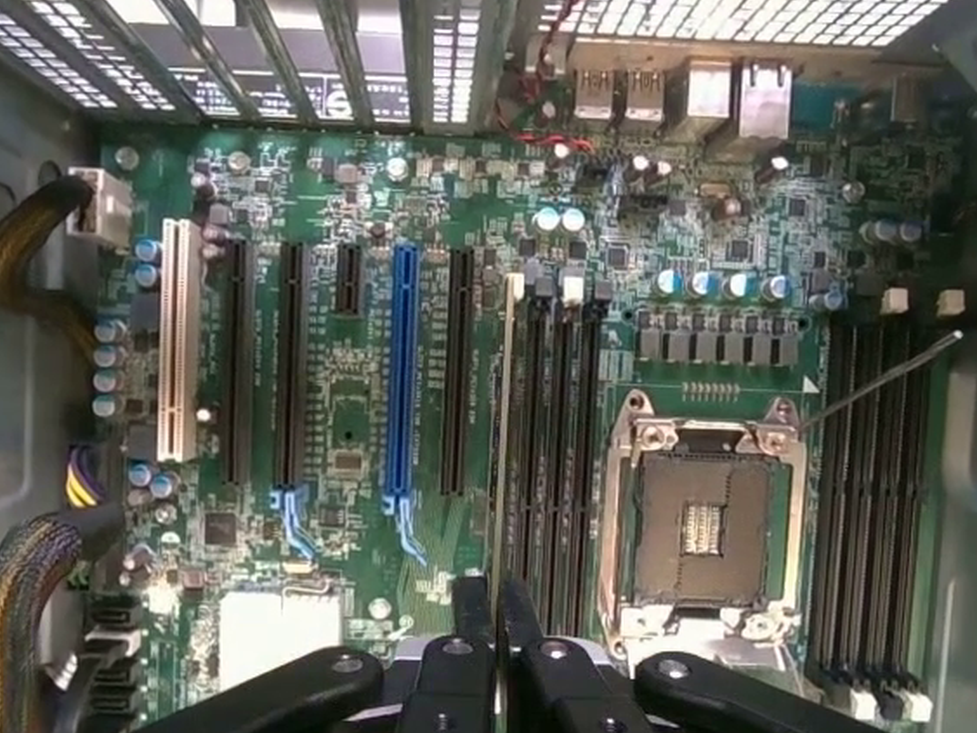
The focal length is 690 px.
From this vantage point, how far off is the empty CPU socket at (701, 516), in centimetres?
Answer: about 25.6 cm
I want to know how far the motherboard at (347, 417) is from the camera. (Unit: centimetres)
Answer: about 25.4 cm
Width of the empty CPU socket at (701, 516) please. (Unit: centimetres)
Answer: about 4.8 cm
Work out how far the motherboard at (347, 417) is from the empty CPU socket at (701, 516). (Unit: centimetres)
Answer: about 13.8 cm
